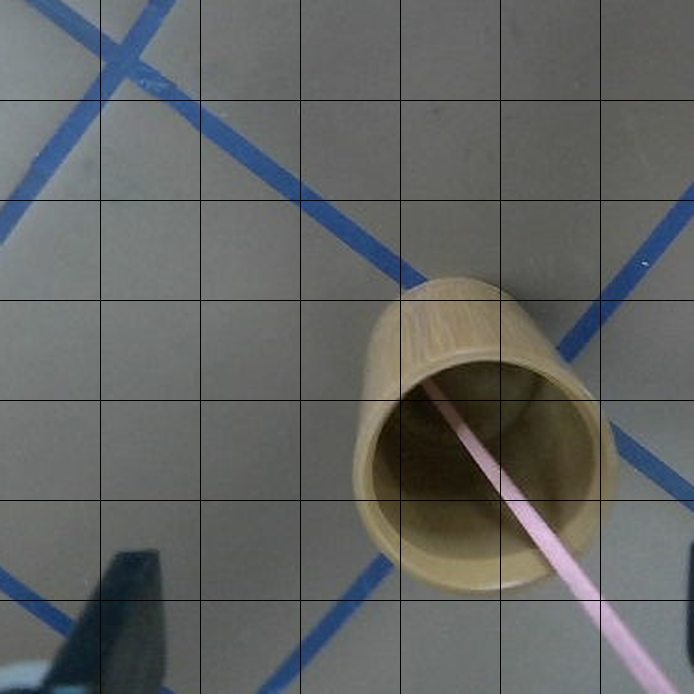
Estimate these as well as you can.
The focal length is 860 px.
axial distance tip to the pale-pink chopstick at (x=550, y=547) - 4.1 inches
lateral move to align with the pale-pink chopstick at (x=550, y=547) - right 1.9 inches
